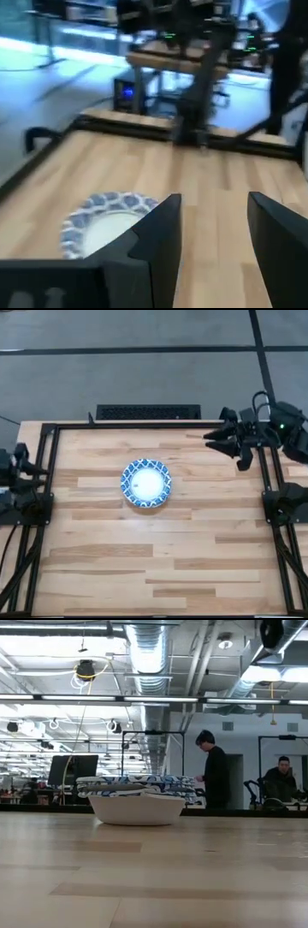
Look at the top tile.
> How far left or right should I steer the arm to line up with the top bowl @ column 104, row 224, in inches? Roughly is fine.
Best guess: 6 in to the left.
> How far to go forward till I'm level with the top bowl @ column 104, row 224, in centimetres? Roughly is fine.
That'd be 33 cm.
